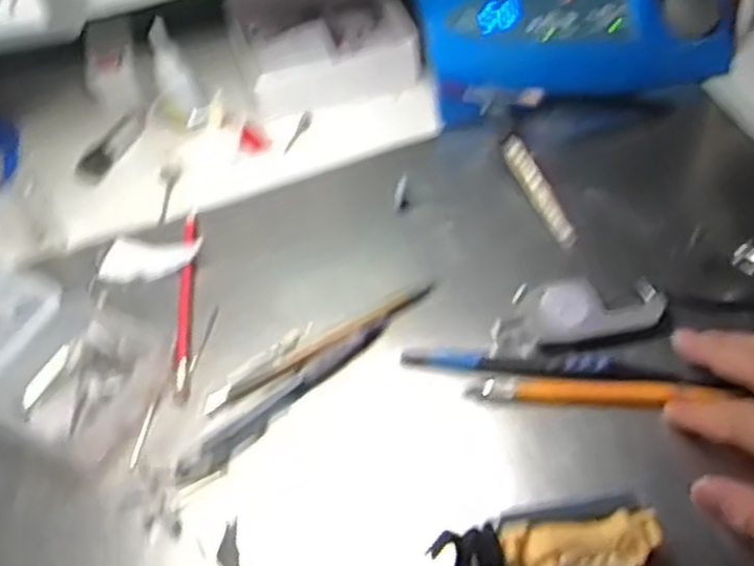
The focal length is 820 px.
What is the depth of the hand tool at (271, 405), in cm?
44.7
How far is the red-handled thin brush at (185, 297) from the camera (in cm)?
50.2
